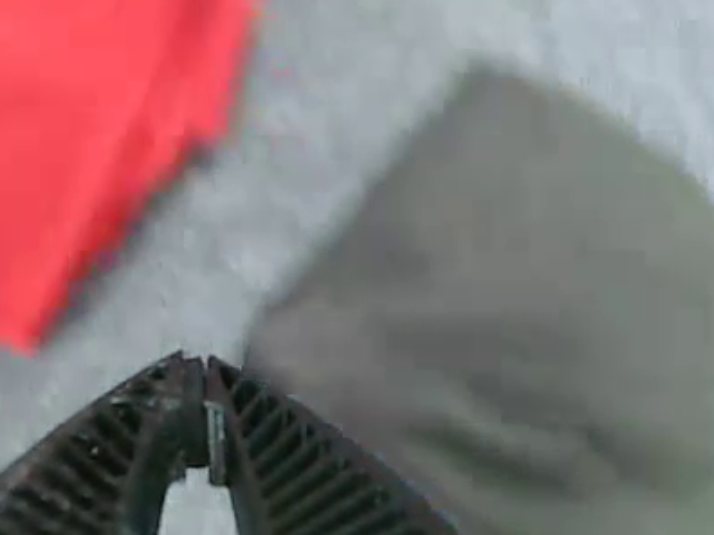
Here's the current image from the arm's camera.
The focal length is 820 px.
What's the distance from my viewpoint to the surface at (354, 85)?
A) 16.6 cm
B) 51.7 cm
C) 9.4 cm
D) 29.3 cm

D) 29.3 cm

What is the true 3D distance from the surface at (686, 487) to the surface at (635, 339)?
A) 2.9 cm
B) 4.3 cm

B) 4.3 cm

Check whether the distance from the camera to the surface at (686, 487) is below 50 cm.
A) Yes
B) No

A) Yes

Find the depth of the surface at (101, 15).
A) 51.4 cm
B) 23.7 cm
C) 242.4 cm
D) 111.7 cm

B) 23.7 cm

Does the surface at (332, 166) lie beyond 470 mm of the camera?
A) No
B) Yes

A) No

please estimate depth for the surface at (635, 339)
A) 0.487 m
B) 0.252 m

B) 0.252 m

